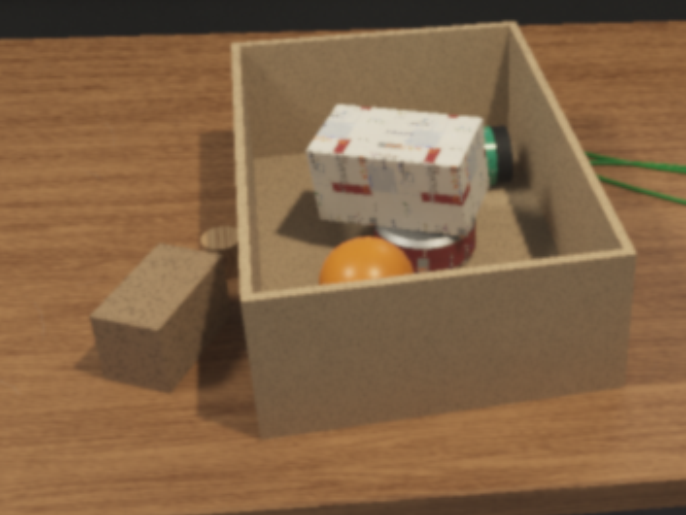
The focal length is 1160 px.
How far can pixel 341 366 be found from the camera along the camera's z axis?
2.593 feet

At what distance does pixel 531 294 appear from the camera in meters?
0.771

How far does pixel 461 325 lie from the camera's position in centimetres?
78.1

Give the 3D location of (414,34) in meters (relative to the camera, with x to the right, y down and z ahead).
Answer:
(0.065, -0.205, 1.061)

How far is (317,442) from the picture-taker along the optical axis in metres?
0.814

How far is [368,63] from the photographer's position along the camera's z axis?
3.523 feet

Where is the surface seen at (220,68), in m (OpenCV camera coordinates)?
(-0.131, -0.205, 1.287)

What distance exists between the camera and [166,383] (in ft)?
2.827

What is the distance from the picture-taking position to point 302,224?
1.026 m

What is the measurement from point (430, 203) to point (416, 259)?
51mm

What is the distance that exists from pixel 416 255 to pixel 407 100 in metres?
0.220

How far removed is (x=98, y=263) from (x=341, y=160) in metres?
0.229

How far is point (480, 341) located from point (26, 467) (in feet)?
1.021

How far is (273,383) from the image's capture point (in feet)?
2.601
